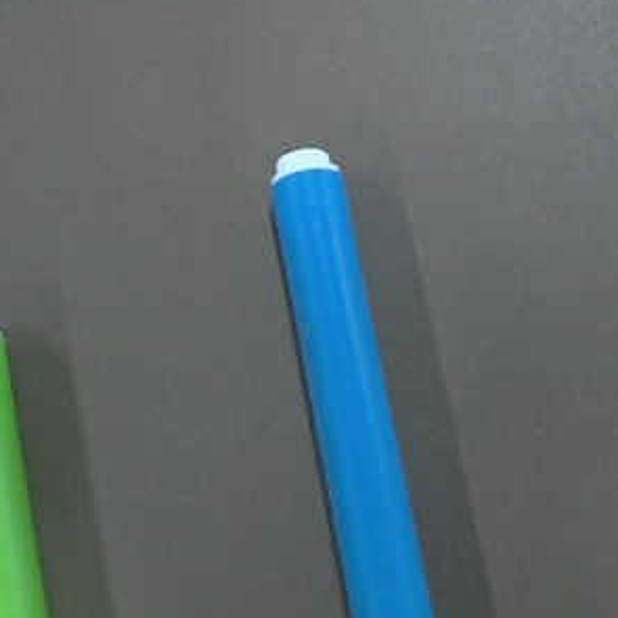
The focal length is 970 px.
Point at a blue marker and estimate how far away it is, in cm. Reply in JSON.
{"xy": [344, 376], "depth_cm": 19.5}
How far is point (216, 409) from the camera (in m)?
0.210
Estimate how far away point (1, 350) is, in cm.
21.3
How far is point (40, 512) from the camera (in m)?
0.210
